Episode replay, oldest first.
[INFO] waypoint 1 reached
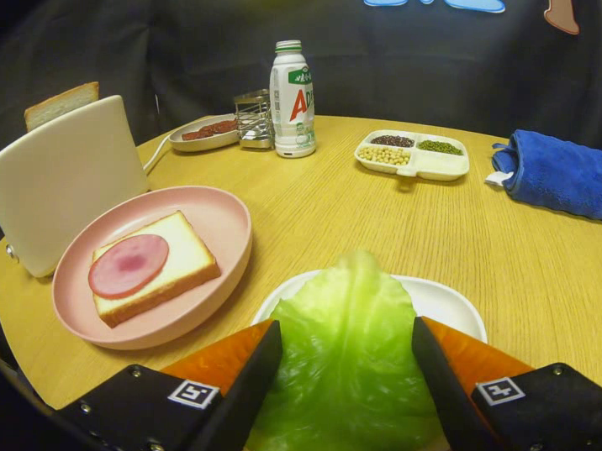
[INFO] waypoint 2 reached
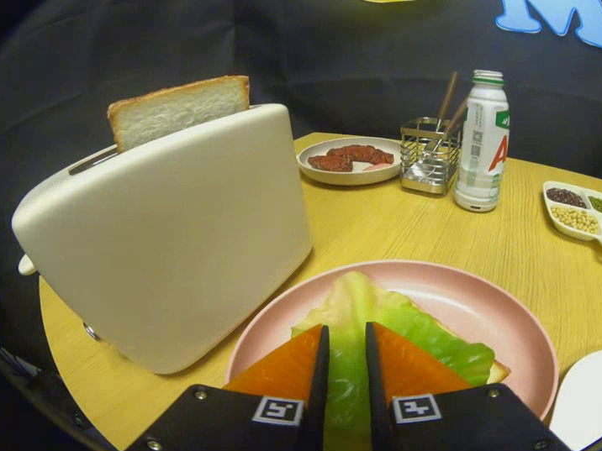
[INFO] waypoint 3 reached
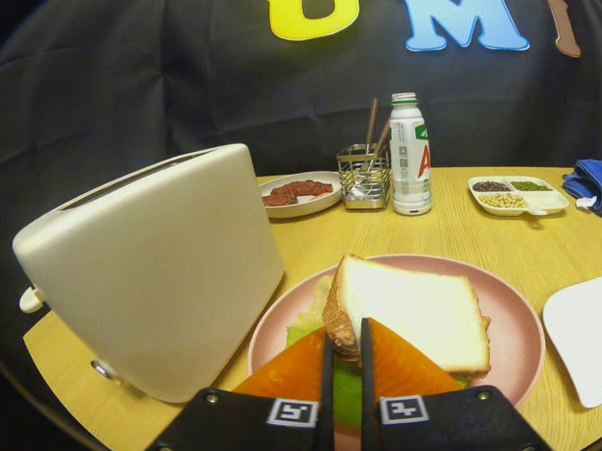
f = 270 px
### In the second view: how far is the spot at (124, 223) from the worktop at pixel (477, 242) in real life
31.6 centimeters

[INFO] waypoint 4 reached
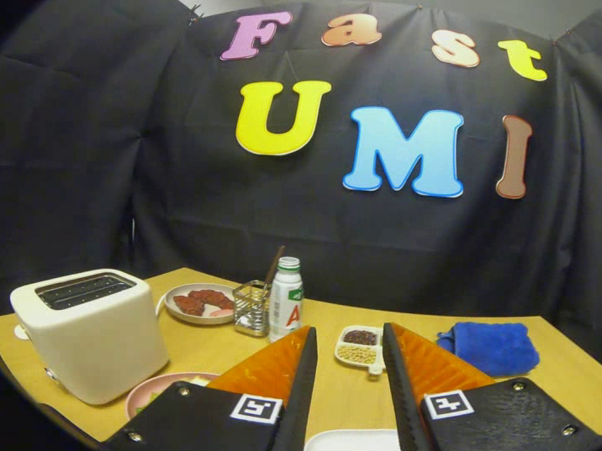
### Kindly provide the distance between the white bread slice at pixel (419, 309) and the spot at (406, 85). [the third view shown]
65.3 centimeters

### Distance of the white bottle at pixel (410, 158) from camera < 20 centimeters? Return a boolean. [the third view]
false

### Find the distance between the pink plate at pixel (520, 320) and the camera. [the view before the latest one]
14.4 centimeters

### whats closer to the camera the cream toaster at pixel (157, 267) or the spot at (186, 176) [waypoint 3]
the cream toaster at pixel (157, 267)

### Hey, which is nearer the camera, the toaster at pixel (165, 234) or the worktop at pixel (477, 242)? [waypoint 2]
the toaster

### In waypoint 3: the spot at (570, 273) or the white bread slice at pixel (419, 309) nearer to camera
the white bread slice at pixel (419, 309)

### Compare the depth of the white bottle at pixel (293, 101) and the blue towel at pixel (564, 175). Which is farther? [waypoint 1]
the white bottle

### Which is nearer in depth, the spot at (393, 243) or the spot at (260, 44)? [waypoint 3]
the spot at (393, 243)

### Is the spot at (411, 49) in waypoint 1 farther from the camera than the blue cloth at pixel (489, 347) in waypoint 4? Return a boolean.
true

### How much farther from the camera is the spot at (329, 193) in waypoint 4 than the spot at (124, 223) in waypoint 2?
64.5 centimeters

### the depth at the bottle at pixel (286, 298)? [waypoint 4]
45.2 centimeters

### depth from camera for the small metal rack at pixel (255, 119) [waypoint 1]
42.6 centimeters

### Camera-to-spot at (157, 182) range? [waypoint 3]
14.6 centimeters

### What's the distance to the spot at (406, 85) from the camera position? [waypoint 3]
56.4 centimeters

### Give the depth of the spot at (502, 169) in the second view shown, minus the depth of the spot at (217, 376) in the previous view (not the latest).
6.9 centimeters

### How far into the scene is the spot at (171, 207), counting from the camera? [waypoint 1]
29.6 centimeters

